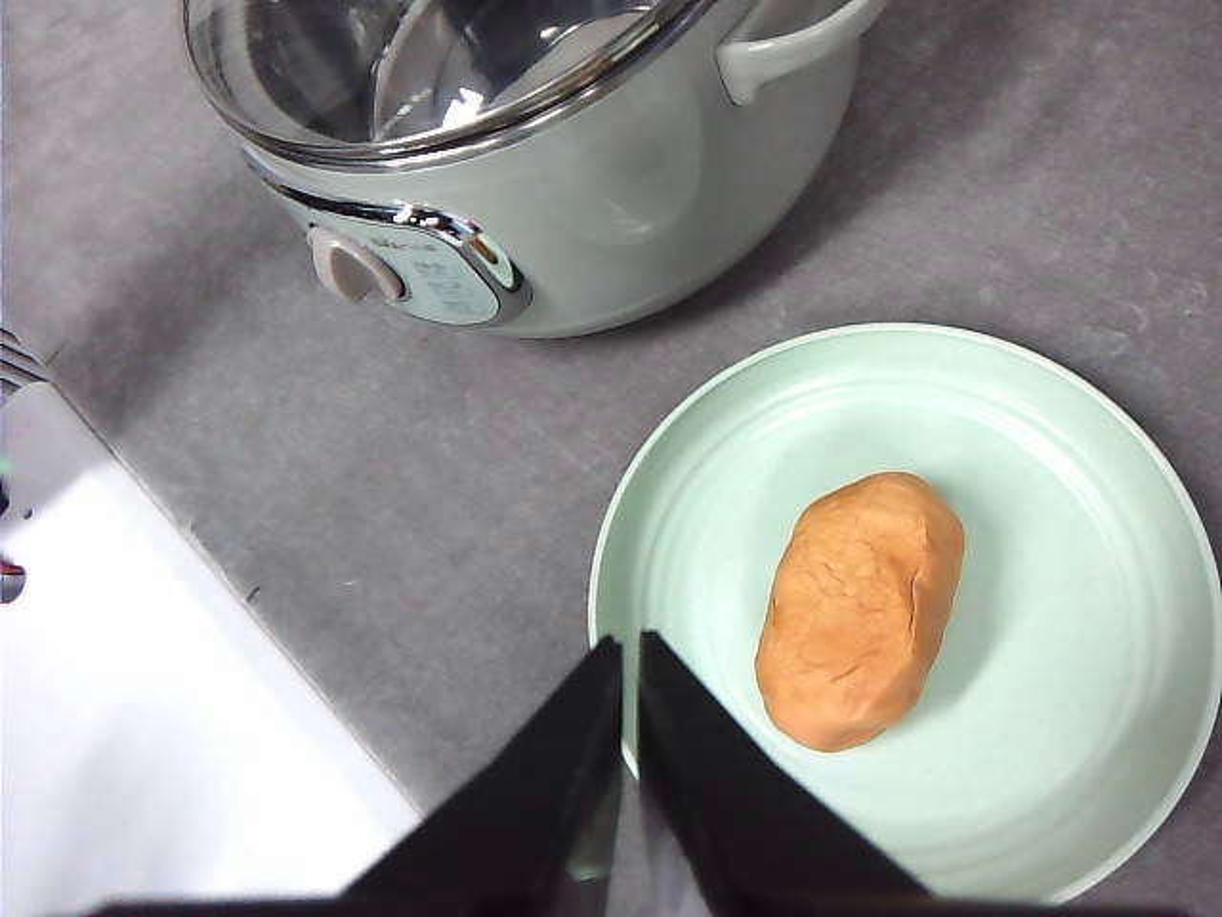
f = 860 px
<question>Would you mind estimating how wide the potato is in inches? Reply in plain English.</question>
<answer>It's about 2.2 in across.</answer>
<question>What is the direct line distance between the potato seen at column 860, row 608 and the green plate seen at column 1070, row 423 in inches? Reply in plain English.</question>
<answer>Just about 4.1 in.</answer>
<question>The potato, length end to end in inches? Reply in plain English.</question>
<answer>close to 3.7 in</answer>
